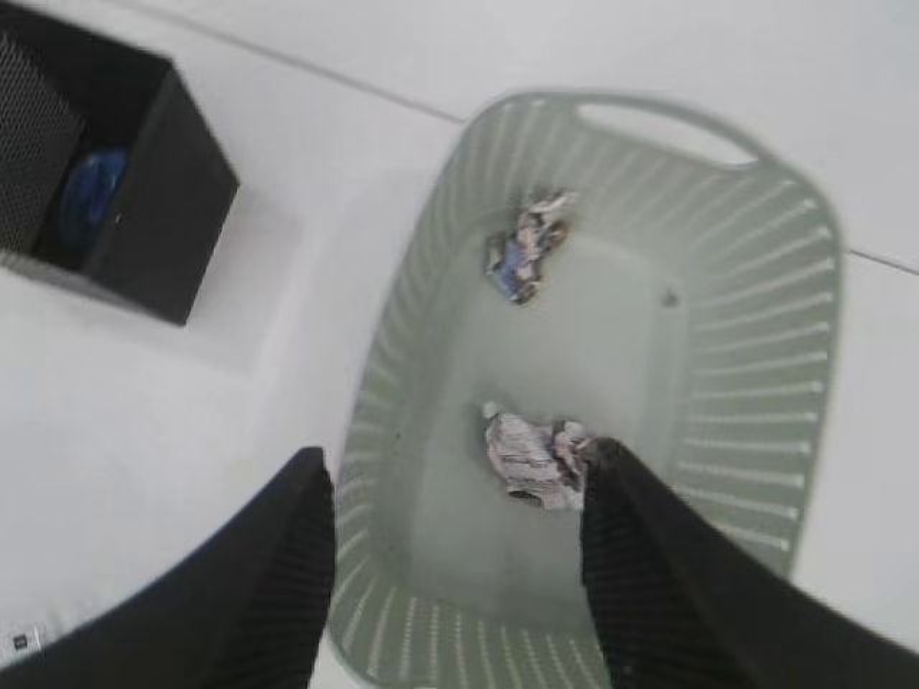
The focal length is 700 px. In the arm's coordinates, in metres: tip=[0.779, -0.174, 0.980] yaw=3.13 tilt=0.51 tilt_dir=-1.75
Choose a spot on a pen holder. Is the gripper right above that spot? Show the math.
Pen holder: pixel (117, 187)
Spot straight below the gripper: (407, 404)
Error right in the image ~ -0.091 m
Error up in the image ~ 0.072 m
Image right, in the arm's axes = (cos(yaw), sin(yaw)) = (cos(3.13), sin(3.13)) = (-1.000, 0.012)
Image up, in the arm's axes = (-sin(yaw), cos(yaw)) = (-0.012, -1.000)
Move = error right * image right + error up * image up = -0.091 * (-1.000, 0.012) + 0.072 * (-0.012, -1.000) = (0.090, -0.073) m
Target = tip + move = (0.779, -0.174) + (0.090, -0.073) = (0.869, -0.247) m
Distance to move = sqrt(0.090**2 + (-0.073)**2) = 0.116 m
Lined up (within 0.02 m)? 0.116 >= 0.02, so no
